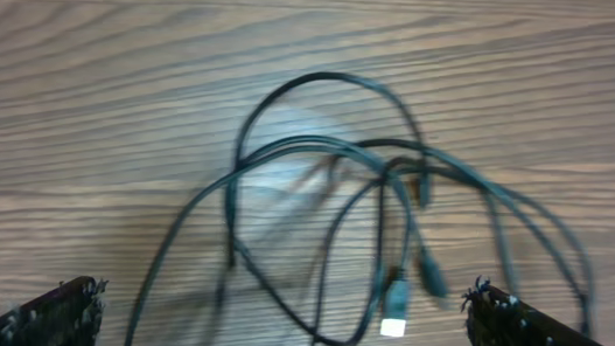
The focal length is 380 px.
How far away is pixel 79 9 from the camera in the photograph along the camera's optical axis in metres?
0.239

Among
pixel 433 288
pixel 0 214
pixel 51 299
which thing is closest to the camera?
pixel 51 299

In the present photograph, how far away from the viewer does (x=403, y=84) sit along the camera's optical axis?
0.284 metres

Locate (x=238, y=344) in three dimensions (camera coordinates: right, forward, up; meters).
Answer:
(-0.045, 0.246, -0.111)

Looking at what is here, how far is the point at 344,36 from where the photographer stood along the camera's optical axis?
0.277 m

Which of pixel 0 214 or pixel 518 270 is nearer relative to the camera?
pixel 0 214

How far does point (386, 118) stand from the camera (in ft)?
0.916

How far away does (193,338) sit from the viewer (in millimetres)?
240

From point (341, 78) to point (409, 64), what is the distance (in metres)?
0.055

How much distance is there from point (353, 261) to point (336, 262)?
0.012 m

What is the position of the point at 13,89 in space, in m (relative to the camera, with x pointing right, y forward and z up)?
(-0.185, 0.228, 0.053)

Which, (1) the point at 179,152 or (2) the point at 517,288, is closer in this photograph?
(1) the point at 179,152

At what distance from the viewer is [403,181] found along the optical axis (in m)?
0.278

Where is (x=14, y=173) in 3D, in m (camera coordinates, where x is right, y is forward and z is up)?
(-0.181, 0.225, 0.000)

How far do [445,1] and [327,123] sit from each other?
13.8 cm

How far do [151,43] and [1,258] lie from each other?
162 mm

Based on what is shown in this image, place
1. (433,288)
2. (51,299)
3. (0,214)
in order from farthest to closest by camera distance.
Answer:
(433,288) > (0,214) > (51,299)

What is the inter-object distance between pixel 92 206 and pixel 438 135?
24.4 centimetres

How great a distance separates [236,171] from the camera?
0.253m

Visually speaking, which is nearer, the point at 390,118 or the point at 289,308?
the point at 289,308

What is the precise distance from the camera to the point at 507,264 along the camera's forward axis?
11.45 inches

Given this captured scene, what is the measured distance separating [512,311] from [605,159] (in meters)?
0.310

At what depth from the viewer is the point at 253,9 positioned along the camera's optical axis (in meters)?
0.264
